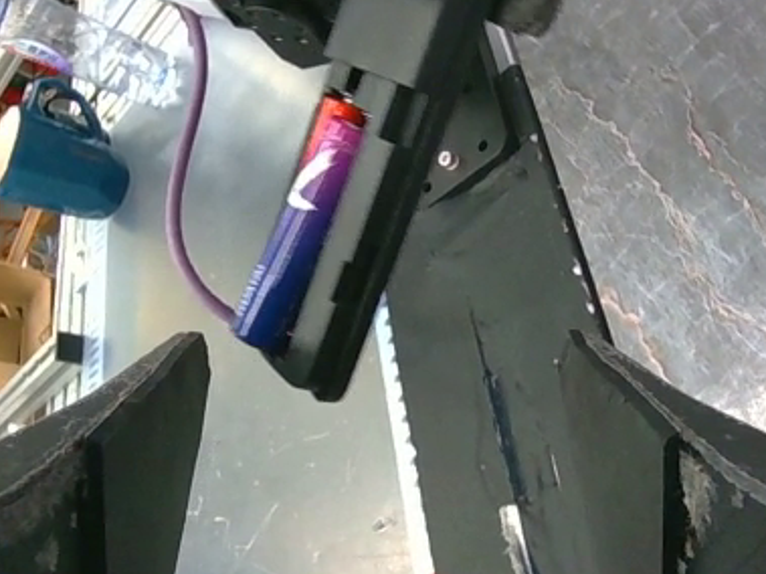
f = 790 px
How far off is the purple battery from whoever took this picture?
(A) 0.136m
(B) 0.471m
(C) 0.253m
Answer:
A
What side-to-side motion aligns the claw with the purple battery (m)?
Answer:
0.017m left
